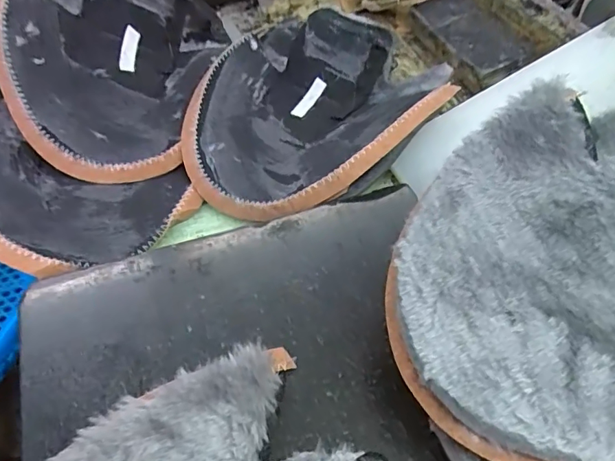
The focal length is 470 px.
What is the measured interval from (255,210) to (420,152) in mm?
154

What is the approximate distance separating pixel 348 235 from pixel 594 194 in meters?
0.17

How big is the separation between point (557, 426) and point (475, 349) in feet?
0.15

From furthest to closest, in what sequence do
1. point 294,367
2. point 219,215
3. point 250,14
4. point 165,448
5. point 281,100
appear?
point 250,14 > point 281,100 > point 219,215 > point 294,367 > point 165,448

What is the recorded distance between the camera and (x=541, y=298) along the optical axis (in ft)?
0.79

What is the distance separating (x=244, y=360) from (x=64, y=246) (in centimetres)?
18.3

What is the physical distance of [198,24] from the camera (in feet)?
1.72

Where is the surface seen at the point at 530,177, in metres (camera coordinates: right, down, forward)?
(0.130, -0.031, 0.273)

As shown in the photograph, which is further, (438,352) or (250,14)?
(250,14)

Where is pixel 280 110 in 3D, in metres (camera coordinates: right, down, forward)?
(-0.026, -0.115, 0.449)

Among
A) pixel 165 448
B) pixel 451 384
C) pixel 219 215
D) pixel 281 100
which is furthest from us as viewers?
pixel 281 100

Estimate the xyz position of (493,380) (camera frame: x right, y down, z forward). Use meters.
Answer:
(0.087, 0.071, 0.220)

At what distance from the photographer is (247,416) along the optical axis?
262mm

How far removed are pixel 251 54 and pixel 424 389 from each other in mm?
387

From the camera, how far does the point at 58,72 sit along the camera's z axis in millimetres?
438

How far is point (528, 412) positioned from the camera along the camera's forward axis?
0.686 ft

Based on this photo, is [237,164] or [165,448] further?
[237,164]

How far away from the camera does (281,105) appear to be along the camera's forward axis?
453 mm

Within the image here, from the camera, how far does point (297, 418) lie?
0.920 ft

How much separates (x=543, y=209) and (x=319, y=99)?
0.821 ft

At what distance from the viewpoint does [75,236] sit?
0.37 m

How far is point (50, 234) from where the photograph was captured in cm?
36.5

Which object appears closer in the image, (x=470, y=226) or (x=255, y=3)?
(x=470, y=226)
